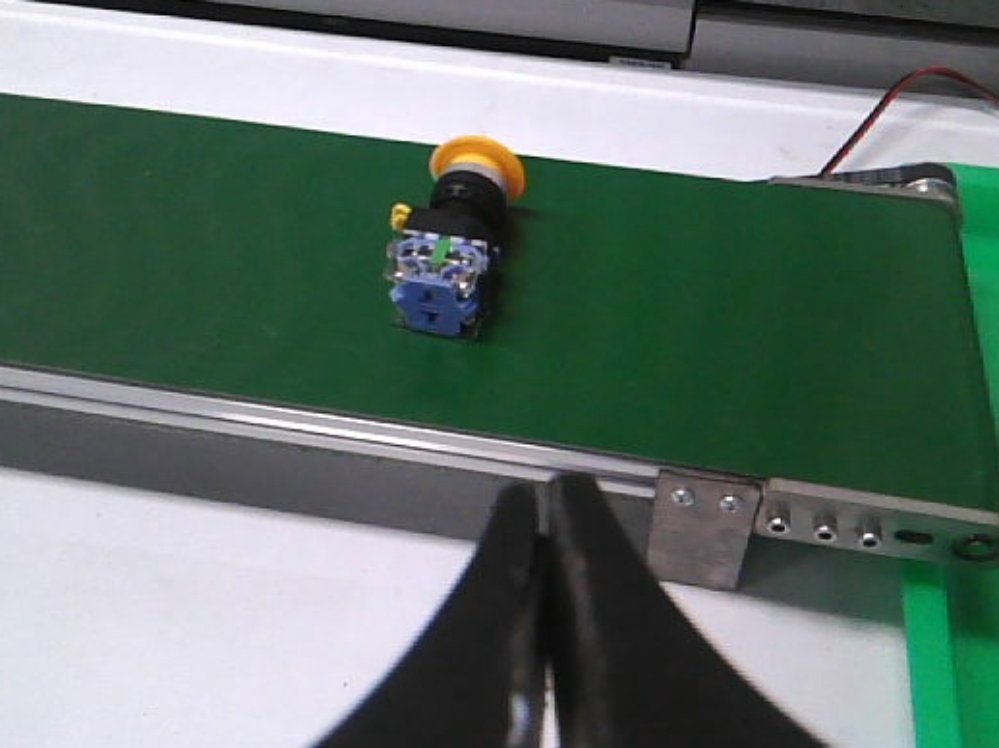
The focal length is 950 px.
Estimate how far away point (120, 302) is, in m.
0.355
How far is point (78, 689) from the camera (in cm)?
32.7
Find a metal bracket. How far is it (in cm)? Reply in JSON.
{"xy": [702, 511], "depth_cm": 31.6}
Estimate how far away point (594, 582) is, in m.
0.087
